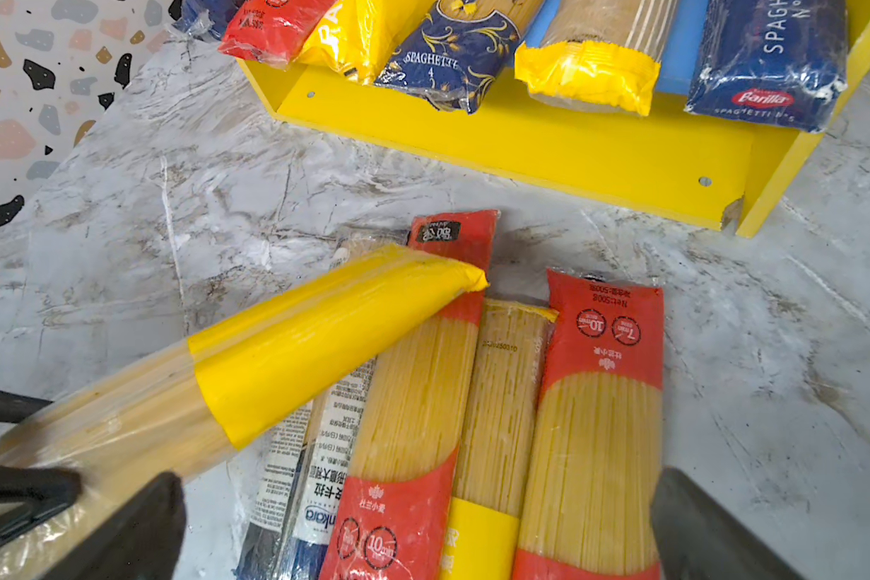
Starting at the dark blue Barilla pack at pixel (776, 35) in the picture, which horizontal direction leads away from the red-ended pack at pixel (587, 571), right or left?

Right

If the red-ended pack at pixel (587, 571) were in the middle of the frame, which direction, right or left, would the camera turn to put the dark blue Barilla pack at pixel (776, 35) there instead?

Right

